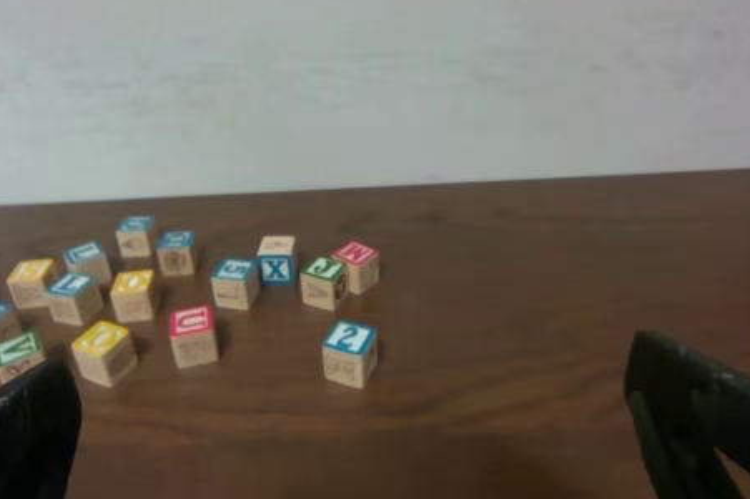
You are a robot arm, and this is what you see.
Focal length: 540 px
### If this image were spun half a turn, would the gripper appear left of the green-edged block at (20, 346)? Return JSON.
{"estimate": "yes"}

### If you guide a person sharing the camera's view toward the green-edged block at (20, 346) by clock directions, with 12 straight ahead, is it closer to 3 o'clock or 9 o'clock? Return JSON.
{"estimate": "9 o'clock"}

